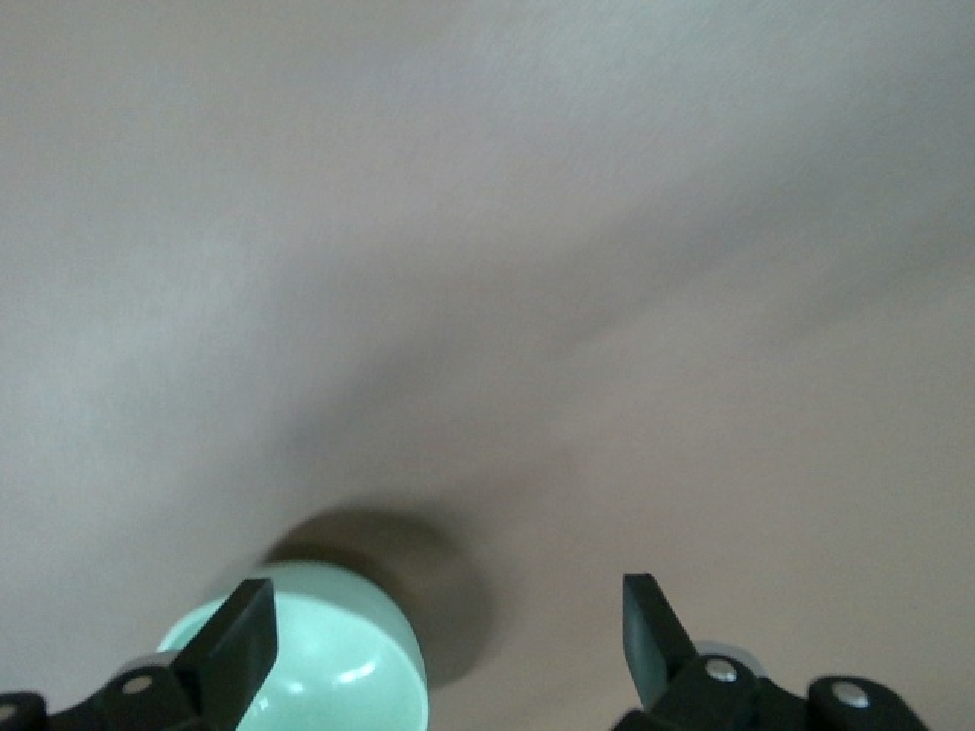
[request] Is the green bowl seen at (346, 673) further left than the gripper is? Answer in JSON.
[reply] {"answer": true}
[request] you need to point at the green bowl - up or down in your camera picture? Answer in JSON.
[reply] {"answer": "down"}
[request] How far ahead of your fingertips is the green bowl, counting only the way the gripper faces (metres)? Answer in JSON.
[reply] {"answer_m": 0.145}
